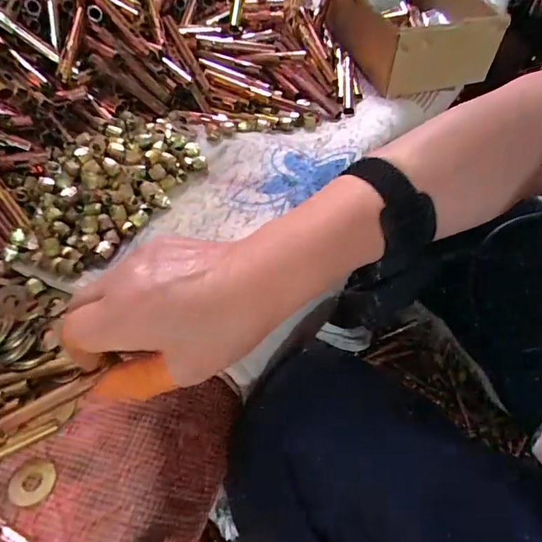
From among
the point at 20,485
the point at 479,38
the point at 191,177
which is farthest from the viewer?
the point at 479,38

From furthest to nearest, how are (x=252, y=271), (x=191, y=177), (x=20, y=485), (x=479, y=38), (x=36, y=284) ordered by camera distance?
(x=479, y=38), (x=191, y=177), (x=36, y=284), (x=20, y=485), (x=252, y=271)

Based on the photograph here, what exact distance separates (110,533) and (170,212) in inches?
8.92

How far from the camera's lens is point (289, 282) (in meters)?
0.250

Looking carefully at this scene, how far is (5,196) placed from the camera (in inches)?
14.25

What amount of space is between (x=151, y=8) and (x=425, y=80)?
0.964 feet

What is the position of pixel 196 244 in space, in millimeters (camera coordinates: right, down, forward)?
(-42, -15, 261)

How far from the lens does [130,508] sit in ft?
0.874

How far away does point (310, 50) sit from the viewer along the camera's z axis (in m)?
0.492

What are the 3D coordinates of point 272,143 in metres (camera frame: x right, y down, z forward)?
(0.002, -0.119, 0.423)

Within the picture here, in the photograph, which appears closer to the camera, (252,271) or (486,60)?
(252,271)

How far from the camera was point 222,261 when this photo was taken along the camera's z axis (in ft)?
0.805

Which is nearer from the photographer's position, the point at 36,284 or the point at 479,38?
the point at 36,284

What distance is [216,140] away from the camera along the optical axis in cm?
43.1

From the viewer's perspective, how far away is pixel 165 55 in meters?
0.448

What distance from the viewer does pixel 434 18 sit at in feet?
1.728

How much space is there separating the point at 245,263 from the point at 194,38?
0.337m

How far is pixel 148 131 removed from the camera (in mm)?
416

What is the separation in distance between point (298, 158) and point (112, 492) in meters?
0.283

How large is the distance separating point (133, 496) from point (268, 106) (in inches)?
14.22

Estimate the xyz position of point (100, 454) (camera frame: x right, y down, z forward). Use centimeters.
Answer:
(-10.0, 10.7, 27.8)

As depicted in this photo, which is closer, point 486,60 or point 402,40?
point 402,40

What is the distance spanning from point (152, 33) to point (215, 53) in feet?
0.212
